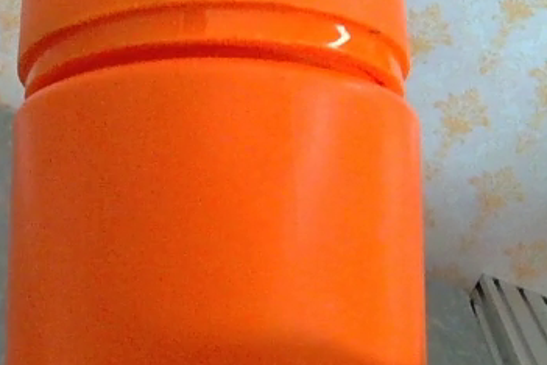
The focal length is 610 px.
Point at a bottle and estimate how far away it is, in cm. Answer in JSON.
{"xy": [212, 256], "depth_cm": 5.6}
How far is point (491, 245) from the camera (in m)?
0.679
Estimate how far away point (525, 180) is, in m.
0.645
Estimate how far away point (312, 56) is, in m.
0.062
